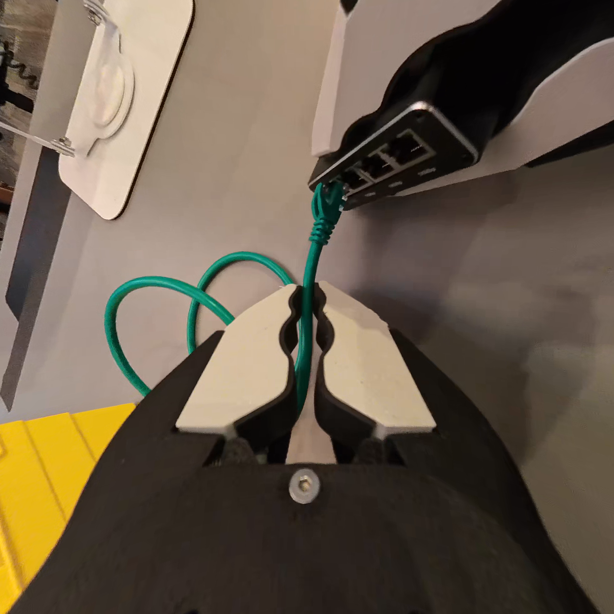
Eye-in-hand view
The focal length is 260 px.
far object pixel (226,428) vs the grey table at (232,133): the grey table at (232,133)
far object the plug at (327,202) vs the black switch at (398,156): the plug
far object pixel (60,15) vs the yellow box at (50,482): pixel (60,15)
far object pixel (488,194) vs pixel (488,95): pixel (488,194)
